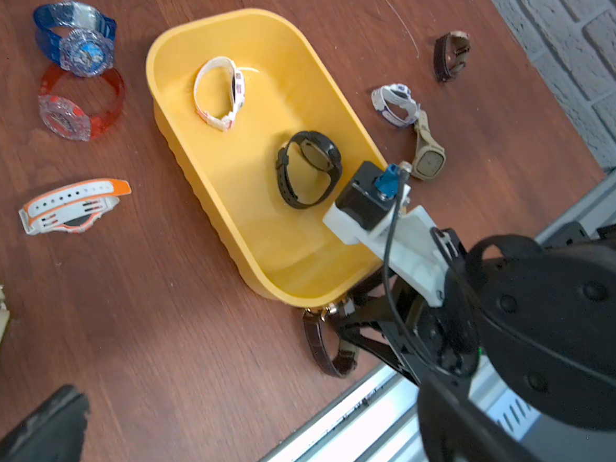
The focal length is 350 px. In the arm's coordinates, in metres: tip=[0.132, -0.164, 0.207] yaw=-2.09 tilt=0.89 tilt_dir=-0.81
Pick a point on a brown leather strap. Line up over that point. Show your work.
Brown leather strap: pixel (342, 365)
Spot straight below the gripper: (174, 353)
Offset right in the image ≈ 0.145 m
Offset up in the image ≈ -0.012 m
Image right, in the arm's axes = (cos(yaw), sin(yaw)) = (cos(-2.09), sin(-2.09)) = (-0.496, -0.868)
Image up, in the arm's axes = (-sin(yaw), cos(yaw)) = (0.868, -0.496)
Move = offset right × image right + offset up × image up = 0.145 × (-0.496, -0.868) + (-0.012) × (0.868, -0.496) = (-0.082, -0.120) m
New position = tip + move = (0.132, -0.164) + (-0.082, -0.120) = (0.050, -0.284) m
Distance to move = √((-0.082)² + (-0.120)²) = 0.145 m
Lined up already (within 0.02 m)? 0.145 ≥ 0.02, so no
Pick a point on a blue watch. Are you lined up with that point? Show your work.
Blue watch: pixel (81, 52)
Spot straight below the gripper: (174, 353)
Offset right in the image ≈ -0.095 m
Offset up in the image ≈ 0.212 m
Image right, in the arm's axes = (cos(yaw), sin(yaw)) = (cos(-2.09), sin(-2.09)) = (-0.496, -0.868)
Image up, in the arm's axes = (-sin(yaw), cos(yaw)) = (0.868, -0.496)
Move = offset right × image right + offset up × image up = -0.095 × (-0.496, -0.868) + 0.212 × (0.868, -0.496) = (0.231, -0.023) m
New position = tip + move = (0.132, -0.164) + (0.231, -0.023) = (0.363, -0.187) m
Distance to move = √(0.231² + (-0.023)²) = 0.232 m
Lined up (within 0.02 m)? 0.232 ≥ 0.02, so no
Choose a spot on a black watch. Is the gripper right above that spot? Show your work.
Black watch: pixel (317, 148)
Spot straight below the gripper: (174, 353)
Offset right in the image ≈ 0.123 m
Offset up in the image ≈ 0.173 m
Image right, in the arm's axes = (cos(yaw), sin(yaw)) = (cos(-2.09), sin(-2.09)) = (-0.496, -0.868)
Image up, in the arm's axes = (-sin(yaw), cos(yaw)) = (0.868, -0.496)
Move = offset right × image right + offset up × image up = 0.123 × (-0.496, -0.868) + 0.173 × (0.868, -0.496) = (0.089, -0.193) m
New position = tip + move = (0.132, -0.164) + (0.089, -0.193) = (0.221, -0.357) m
Distance to move = √(0.089² + (-0.193)²) = 0.213 m
Lined up (within 0.02 m)? 0.213 ≥ 0.02, so no
